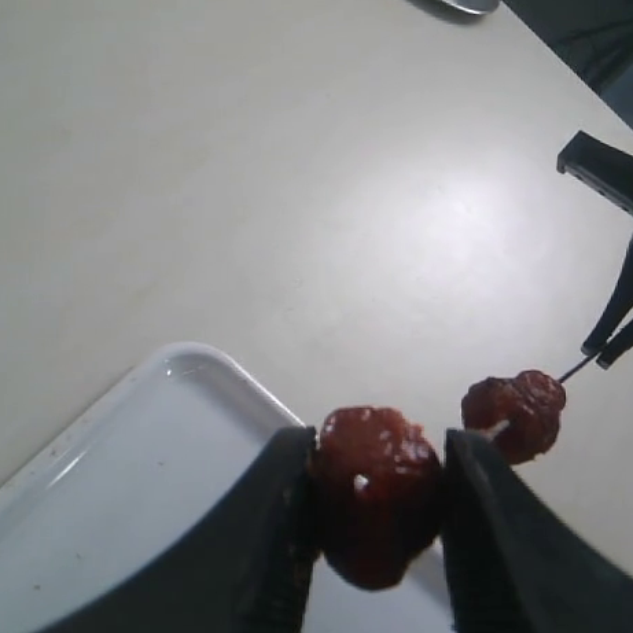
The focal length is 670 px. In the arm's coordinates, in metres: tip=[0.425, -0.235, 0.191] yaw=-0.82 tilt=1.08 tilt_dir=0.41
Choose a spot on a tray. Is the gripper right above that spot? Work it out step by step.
Tray: pixel (143, 464)
Where the gripper would land: (387, 477)
Error right in the picture ≈ 0.005 m (measured parallel to the ground, though from here the point appears left of the landing spot)
Error up in the picture ≈ 0.073 m
Picture right, in the arm's axes = (cos(yaw), sin(yaw)) = (cos(-0.82), sin(-0.82)) = (0.682, -0.731)
Picture up, in the arm's axes = (-sin(yaw), cos(yaw)) = (0.731, 0.682)
Move = error right * picture right + error up * picture up = 0.005 * (0.682, -0.731) + 0.073 * (0.731, 0.682) = (0.057, 0.046) m
Goal = tip + move = (0.425, -0.235) + (0.057, 0.046) = (0.482, -0.189) m
Distance to move = sqrt(0.057^2 + 0.046^2) = 0.073 m
Lined up (within 0.02 m)? 0.073 >= 0.02, so no
